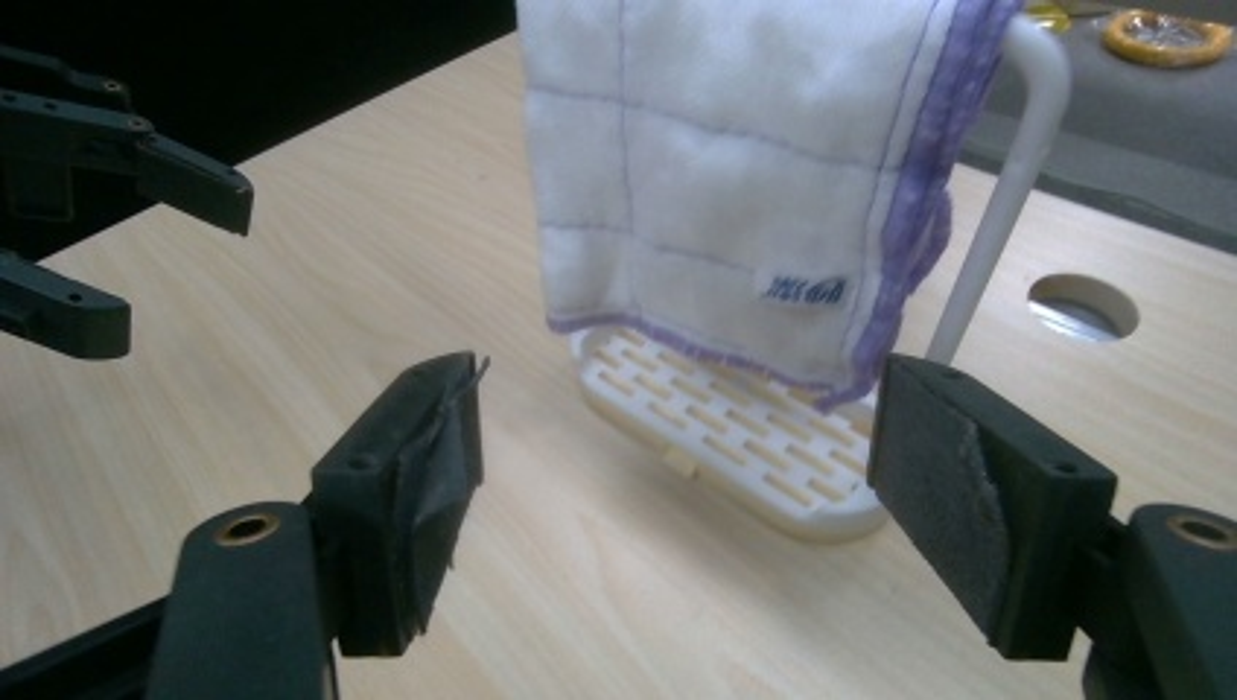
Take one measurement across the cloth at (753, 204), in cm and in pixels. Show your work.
Physical span ≈ 12.5 cm
Endpoints: (538, 204), (946, 204)
Apparent span = 946 - 538 = 408 px
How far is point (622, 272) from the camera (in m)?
0.223
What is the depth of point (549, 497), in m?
0.289
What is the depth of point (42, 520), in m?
0.312
